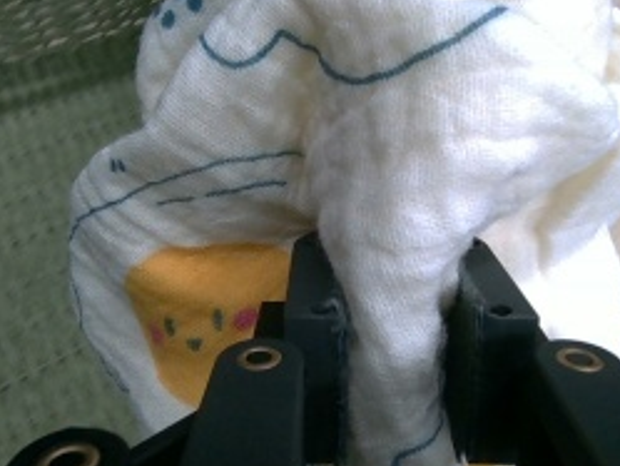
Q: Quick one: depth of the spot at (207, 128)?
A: Approx. 9.3cm.
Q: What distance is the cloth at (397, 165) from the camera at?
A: Approx. 7.8cm.
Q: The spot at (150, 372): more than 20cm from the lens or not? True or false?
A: False.
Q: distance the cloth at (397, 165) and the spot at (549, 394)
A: Approx. 3.7cm.
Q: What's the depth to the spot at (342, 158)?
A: Approx. 8.4cm.
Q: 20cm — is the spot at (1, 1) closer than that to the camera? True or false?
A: False.
